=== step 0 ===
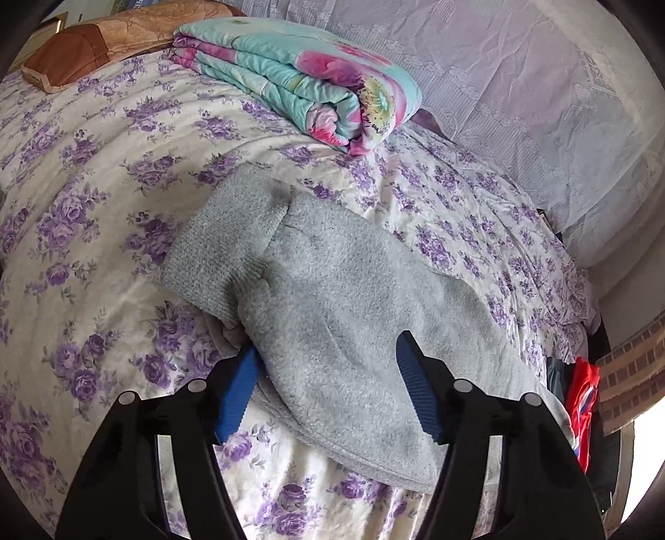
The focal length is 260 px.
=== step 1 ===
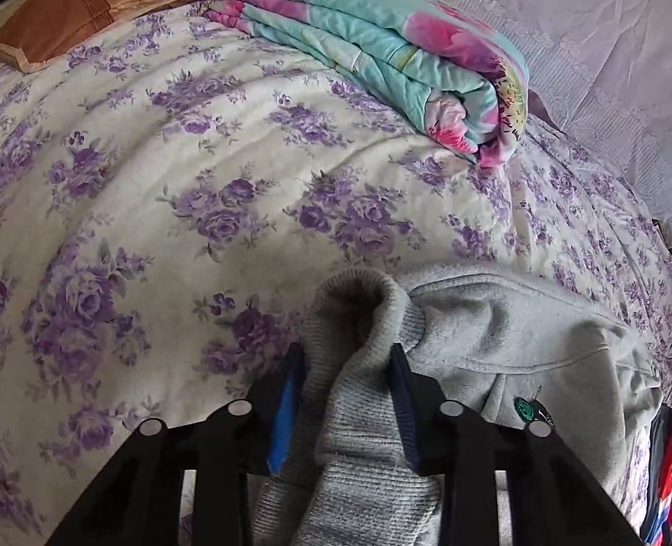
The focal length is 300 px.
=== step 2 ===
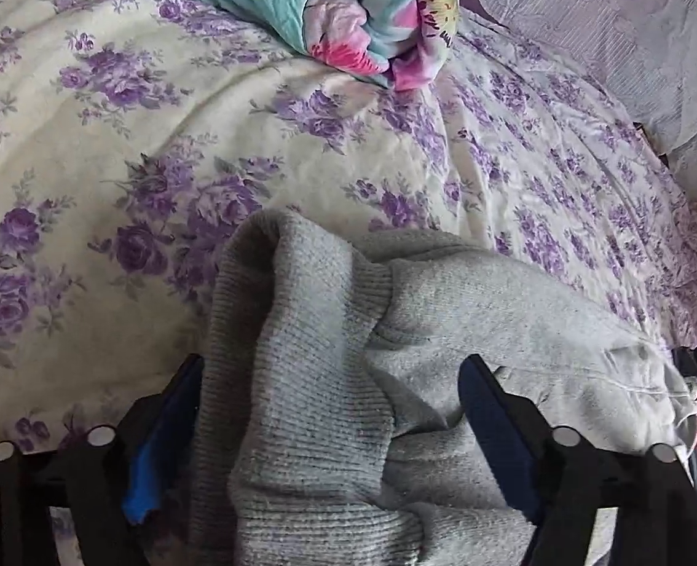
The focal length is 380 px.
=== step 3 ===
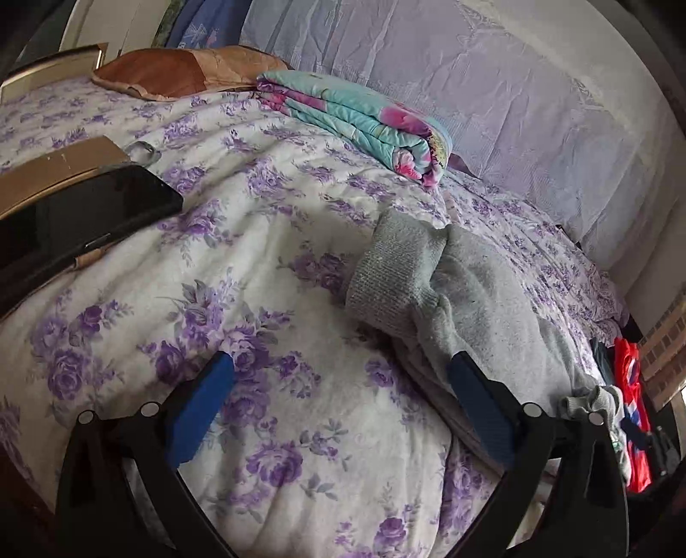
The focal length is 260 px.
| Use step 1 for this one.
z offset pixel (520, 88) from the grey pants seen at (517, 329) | 1.8 inches |
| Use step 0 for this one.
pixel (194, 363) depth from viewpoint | 4.9 inches |
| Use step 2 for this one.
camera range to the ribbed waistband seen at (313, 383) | 3.3 inches |
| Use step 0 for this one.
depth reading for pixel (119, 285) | 4.8 inches |
